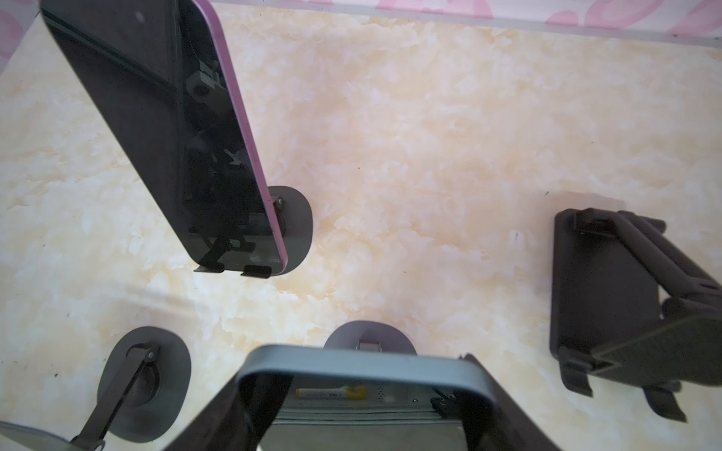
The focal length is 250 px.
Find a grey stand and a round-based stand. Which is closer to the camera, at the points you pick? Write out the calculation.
Grey stand: at (364, 335), depth ≈ 20.9 cm
Round-based stand: at (297, 218), depth ≈ 24.0 cm
Compare the depths: 20.9 < 24.0
Answer: grey stand
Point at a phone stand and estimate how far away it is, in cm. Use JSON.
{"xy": [622, 339], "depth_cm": 13.8}
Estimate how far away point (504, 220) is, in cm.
22.2
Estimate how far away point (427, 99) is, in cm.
25.9
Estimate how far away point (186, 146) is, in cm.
12.4
